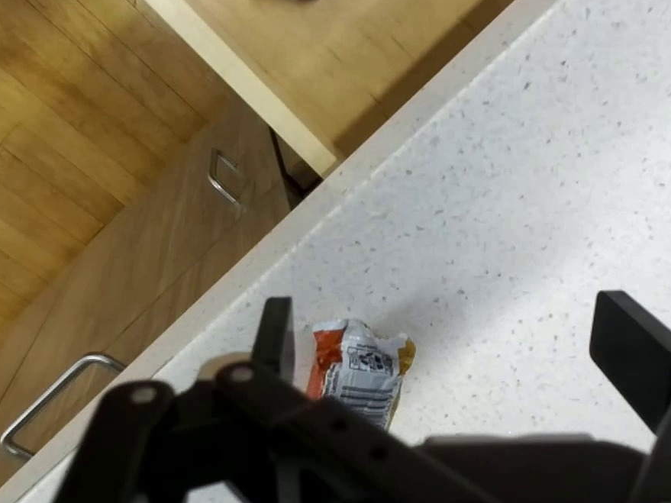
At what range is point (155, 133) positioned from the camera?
1038 millimetres

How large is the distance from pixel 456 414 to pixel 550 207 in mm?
119

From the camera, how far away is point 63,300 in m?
0.801

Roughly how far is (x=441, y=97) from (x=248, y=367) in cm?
15.9

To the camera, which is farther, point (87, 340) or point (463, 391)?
point (87, 340)

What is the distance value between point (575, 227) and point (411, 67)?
0.546ft

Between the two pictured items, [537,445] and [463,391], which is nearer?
[537,445]

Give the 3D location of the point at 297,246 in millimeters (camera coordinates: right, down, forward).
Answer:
(-16, -2, 239)

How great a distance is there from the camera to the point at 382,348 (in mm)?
252

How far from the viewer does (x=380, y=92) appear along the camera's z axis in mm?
370

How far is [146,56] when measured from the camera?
0.980 meters

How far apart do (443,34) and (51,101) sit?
85.6 centimetres

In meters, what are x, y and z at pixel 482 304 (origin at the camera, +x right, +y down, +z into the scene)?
(0.070, 0.025, 0.267)

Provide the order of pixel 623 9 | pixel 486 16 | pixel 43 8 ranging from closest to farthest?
pixel 623 9 → pixel 486 16 → pixel 43 8

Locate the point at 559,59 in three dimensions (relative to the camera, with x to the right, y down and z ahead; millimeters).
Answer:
(90, -77, 223)

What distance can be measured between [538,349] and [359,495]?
0.230m

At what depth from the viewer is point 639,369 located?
0.439 ft

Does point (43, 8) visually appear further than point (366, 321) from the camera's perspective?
Yes

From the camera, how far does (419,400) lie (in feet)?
0.938

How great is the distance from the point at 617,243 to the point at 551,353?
65 millimetres

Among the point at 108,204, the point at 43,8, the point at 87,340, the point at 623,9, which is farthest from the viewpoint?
the point at 108,204

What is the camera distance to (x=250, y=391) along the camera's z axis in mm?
106

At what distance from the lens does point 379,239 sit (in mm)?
243
